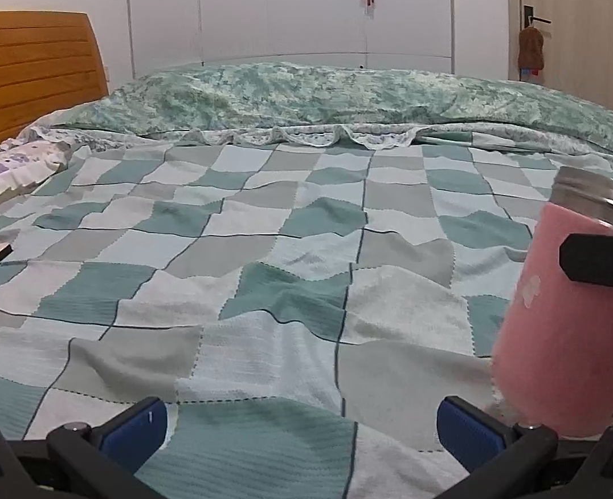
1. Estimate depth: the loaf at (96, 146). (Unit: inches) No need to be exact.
No loaf in this image
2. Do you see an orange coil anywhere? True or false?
False
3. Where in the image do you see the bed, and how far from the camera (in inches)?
(282, 279), 14 inches
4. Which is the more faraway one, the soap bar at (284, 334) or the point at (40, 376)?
Not in this picture
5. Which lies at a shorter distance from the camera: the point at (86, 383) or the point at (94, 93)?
The point at (86, 383)
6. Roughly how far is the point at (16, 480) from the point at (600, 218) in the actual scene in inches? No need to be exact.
8 inches
